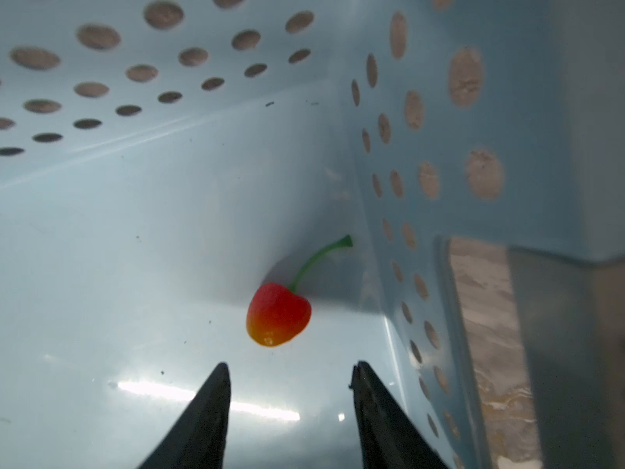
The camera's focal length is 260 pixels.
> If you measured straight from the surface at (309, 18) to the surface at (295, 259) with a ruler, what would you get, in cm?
~7.8cm
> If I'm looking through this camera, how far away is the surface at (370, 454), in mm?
~82mm
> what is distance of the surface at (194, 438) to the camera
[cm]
~6.2cm
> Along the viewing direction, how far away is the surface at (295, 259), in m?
~0.114m
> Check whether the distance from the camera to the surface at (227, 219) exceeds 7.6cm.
yes
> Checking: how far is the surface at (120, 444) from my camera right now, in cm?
~12.1cm
